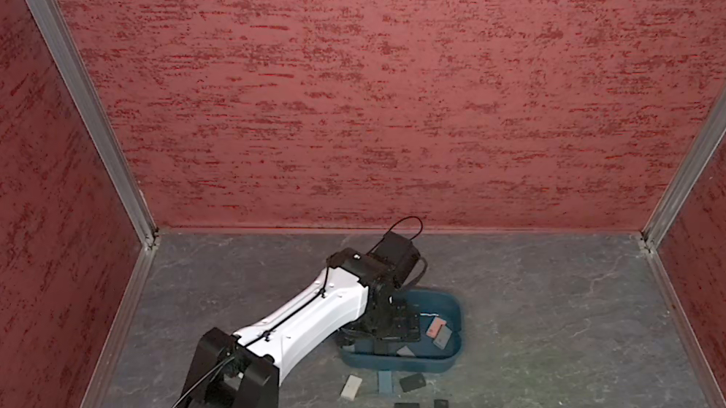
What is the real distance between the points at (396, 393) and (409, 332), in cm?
17.1
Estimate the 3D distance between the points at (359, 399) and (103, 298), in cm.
57.2
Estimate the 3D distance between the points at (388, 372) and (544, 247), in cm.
49.6
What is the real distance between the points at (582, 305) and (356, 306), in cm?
64.1
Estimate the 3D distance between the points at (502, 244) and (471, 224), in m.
0.090
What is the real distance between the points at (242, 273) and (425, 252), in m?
0.409
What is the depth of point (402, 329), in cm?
83.9
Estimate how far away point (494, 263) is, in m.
1.185
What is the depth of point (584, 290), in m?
1.133
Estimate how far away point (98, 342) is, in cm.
107.7
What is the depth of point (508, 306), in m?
1.108
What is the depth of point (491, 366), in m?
1.016
